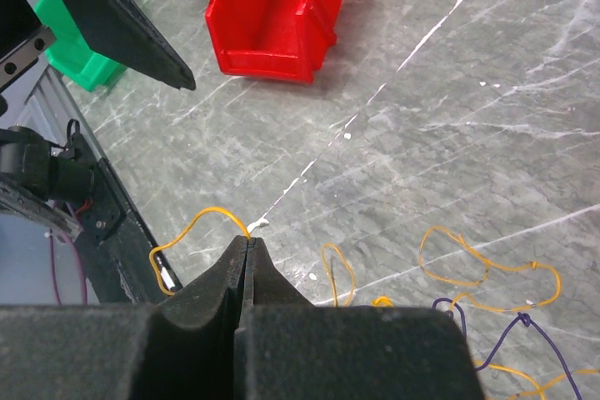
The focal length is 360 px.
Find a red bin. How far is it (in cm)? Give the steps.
Position in the image: (274, 37)
Edge pixels: (212, 41), (335, 41)
Span in pixels = 335 - 212 = 123 px
Actual span: about 13.2 cm
Depth = focal length * actual span / span in pixels = 360 * 13.2 / 123 = 38.6 cm
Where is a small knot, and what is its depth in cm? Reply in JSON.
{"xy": [524, 317], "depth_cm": 26.4}
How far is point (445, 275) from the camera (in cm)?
29.5
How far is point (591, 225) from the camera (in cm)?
25.4
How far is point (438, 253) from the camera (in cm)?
30.0
